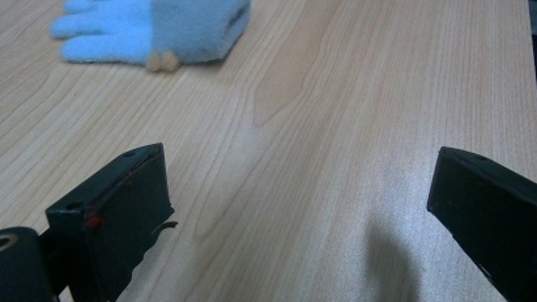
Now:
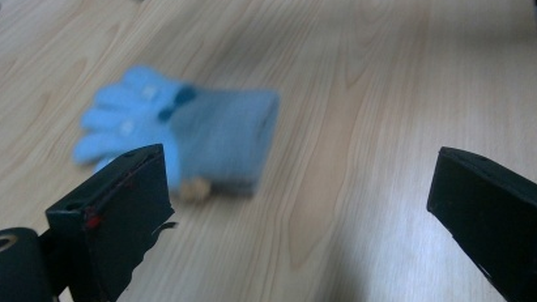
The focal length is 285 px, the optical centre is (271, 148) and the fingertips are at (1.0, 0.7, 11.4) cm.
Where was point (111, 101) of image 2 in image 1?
out of view
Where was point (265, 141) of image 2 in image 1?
[240, 24]
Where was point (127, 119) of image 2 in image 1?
[108, 3]
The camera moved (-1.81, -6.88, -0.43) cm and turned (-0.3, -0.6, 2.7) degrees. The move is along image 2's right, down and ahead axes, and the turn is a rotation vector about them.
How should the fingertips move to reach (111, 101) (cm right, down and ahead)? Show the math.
In image 1: out of view, so can't triangulate
Depth ≈ 18.8 cm
Right of the camera = (x − centre x) × depth ÷ focal length = (111 − 271) × 18.8 ÷ 285 = -10.6 cm
Down from the camera = (y − centre y) × depth ÷ focal length = (101 − 148) × 18.8 ÷ 285 = -3.1 cm
From the fingertips = (right, down, depth) − fingertips = (-10.6, -3.1, 18.8) − (1.0, 0.7, 11.4) = (-11.6, -3.8, 7.4) cm
Would the fingertips close on that exact spot? no
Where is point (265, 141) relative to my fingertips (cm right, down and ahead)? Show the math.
In image 1: (240, 24)
Lens distortion: small
Corrected for the turn = (240, 24) rotated by (0.3, 0.6, -2.7) degrees = (237, 24)
Disparity in y = 24 − 141 = -117 px
Pixels from centre = 24 − 148 = -124 px
Depth = (focal length × move down − pixels from centre × move ahead) ÷ disparity = (285 × (-6.88) − (-124) × (-0.43)) ÷ (-117) = (-1960.8 − 53.32) ÷ (-117) = -2014.12 ÷ (-117) = 17.2 cm
Right of the camera = (x − centre x) × depth ÷ focal length = (265 − 271) × 17.2 ÷ 285 = -0.4 cm
Down from the camera = (y − centre y) × depth ÷ focal length = (141 − 148) × 17.2 ÷ 285 = -0.4 cm
From the fingertips = (right, down, depth) − fingertips = (-0.4, -0.4, 17.2) − (1.0, 0.7, 11.4) = (-1.4, -1.1, 5.8) cm
Would the fingertips close on that exact spot? no
